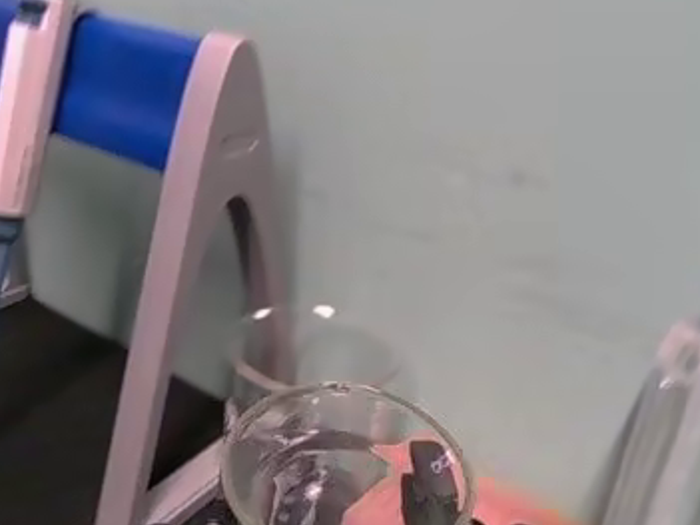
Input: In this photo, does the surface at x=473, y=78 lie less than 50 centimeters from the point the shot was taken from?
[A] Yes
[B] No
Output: A
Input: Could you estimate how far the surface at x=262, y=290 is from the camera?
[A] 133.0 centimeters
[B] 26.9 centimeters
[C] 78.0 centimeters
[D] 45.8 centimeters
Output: D
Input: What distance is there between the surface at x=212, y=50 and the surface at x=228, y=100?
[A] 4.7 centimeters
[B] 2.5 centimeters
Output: B
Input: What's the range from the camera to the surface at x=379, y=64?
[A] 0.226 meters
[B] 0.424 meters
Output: B
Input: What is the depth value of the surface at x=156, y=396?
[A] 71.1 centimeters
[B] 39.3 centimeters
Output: B
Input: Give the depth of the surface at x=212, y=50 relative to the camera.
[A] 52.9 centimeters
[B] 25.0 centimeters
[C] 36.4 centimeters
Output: C
